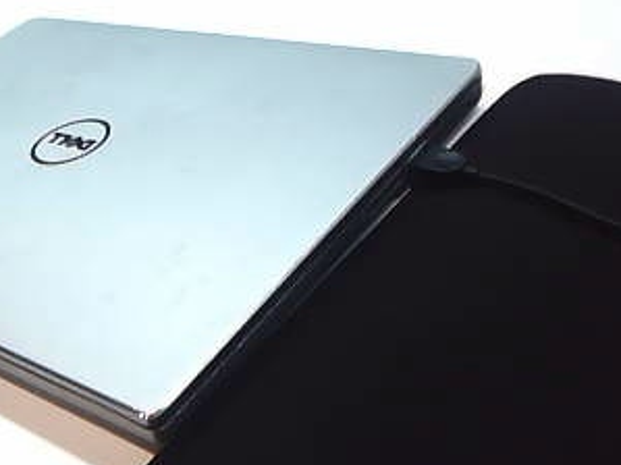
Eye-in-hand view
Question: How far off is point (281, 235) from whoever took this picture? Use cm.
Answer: I'd estimate 34.6cm.

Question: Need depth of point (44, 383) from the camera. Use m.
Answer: 0.319m or so.

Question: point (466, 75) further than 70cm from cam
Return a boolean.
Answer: false

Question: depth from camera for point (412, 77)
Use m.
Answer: I'd say 0.419m.

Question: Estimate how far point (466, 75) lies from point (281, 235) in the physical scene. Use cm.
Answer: Around 12.1cm, point to point.

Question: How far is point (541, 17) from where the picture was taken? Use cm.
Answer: It's roughly 48.1cm from the lens.

